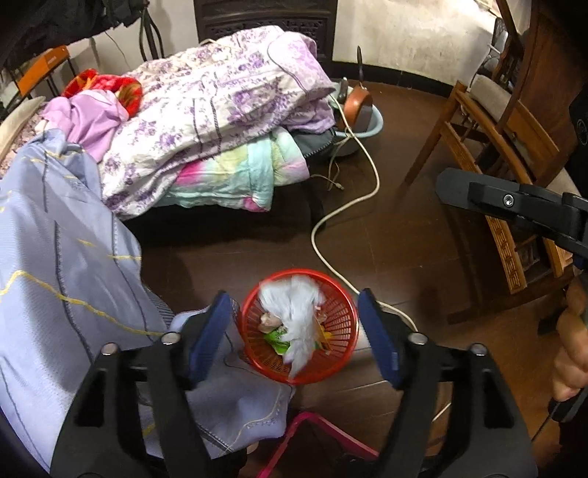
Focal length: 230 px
Roughly how far is the spot at (343,425) from the spot at (350,240) in the actual scene, in centimeters? Use a full sentence.
The distance separating the spot at (343,425) and the spot at (350,240) is roughly 52.2 centimetres.

Tell me how far into the scene the spot at (174,244) sits, measured from the camera. [centimeters] Tell me briefly.
The spot at (174,244) sits 61.8 centimetres from the camera.

Distance of the spot at (443,340) from camera < 24 centimetres?
No.

camera to the spot at (343,425) distance pls
[centimeters] Use a full sentence.
The distance from the camera to the spot at (343,425) is 41.8 centimetres.

From this vantage point, how far off is the spot at (350,240), in centimeters? Use a full sentence.
From the viewpoint of this photo, the spot at (350,240) is 64.2 centimetres away.

Identify whichever of the spot at (240,400) and the spot at (313,359) lies farther from the camera. Use a full sentence.
Measured from the camera, the farther of the spot at (240,400) and the spot at (313,359) is the spot at (313,359).

Depth to the spot at (179,282), please. [centimeters] Use a full sentence.
The distance from the camera to the spot at (179,282) is 56.8 centimetres.

